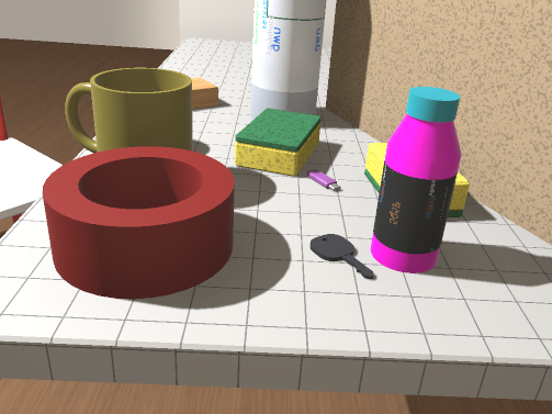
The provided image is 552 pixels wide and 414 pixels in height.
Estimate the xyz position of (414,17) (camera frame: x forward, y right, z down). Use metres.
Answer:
(0.479, 0.129, -0.176)

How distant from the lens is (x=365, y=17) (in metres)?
0.55

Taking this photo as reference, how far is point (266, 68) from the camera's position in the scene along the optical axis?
1.826 ft

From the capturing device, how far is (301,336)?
28.6cm

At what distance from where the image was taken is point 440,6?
0.45 m

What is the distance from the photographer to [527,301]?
32.4 centimetres

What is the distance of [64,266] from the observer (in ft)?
1.02

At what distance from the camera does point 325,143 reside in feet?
1.79

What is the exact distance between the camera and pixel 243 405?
1315 mm

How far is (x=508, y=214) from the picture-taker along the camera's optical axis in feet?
1.37

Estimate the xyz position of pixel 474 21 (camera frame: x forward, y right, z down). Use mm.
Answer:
(416, 161, -150)
